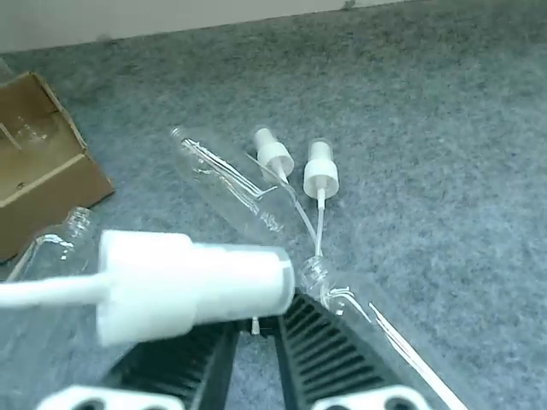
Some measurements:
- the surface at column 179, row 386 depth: 0.079 m
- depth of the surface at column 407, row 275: 0.216 m
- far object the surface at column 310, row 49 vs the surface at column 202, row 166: The surface at column 310, row 49
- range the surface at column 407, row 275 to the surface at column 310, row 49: 0.233 m
